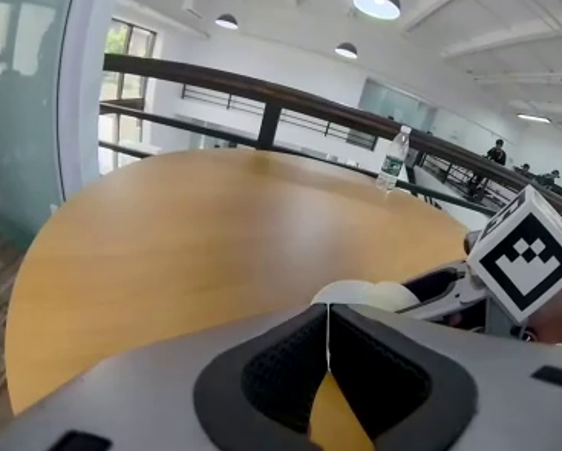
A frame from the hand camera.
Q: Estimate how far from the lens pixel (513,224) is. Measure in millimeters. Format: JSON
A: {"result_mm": 110}
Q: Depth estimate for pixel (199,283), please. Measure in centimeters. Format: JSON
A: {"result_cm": 27.6}
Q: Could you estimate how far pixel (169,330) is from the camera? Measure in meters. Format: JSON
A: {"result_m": 0.218}
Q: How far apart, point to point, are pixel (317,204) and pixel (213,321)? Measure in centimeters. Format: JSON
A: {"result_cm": 35.1}
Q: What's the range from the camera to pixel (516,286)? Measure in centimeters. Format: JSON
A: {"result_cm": 10.9}
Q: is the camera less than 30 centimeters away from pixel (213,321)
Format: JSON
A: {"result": true}
